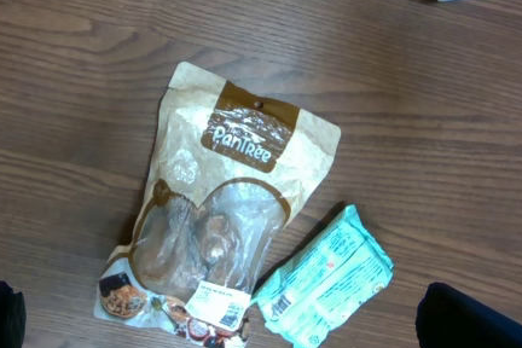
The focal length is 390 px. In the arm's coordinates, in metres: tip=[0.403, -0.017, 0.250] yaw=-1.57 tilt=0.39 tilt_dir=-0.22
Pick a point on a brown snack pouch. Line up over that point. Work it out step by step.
Brown snack pouch: at (244, 148)
Where the gripper would land: (180, 185)
Error right in the picture ≈ 0.055 m
Error up in the picture ≈ 0.030 m
Picture right, in the arm's axes = (cos(yaw), sin(yaw)) = (cos(-1.57), sin(-1.57)) = (0.001, -1.000)
Picture up, in the arm's axes = (-sin(yaw), cos(yaw)) = (1.000, 0.001)
Move = error right × picture right + error up × picture up = 0.055 × (0.001, -1.000) + 0.030 × (1.000, 0.001) = (0.030, -0.055) m
Target = tip + move = (0.403, -0.017) + (0.030, -0.055) = (0.433, -0.072) m
Length of the move = √(0.030² + (-0.055)²) = 0.063 m
Lined up to begin with (within 0.02 m)? 0.063 ≥ 0.02, so no
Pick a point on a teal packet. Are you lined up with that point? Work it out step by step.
Teal packet: at (332, 276)
Where the gripper would land: (180, 185)
Error right in the picture ≈ 0.133 m
Error up in the picture ≈ -0.080 m
Picture right, in the arm's axes = (cos(yaw), sin(yaw)) = (cos(-1.57), sin(-1.57)) = (0.001, -1.000)
Picture up, in the arm's axes = (-sin(yaw), cos(yaw)) = (1.000, 0.001)
Move = error right × picture right + error up × picture up = 0.133 × (0.001, -1.000) + (-0.080) × (1.000, 0.001) = (-0.080, -0.133) m
Target = tip + move = (0.403, -0.017) + (-0.080, -0.133) = (0.323, -0.150) m
Length of the move = √((-0.080)² + (-0.133)²) = 0.155 m
Lined up (within 0.02 m)? 0.155 ≥ 0.02, so no
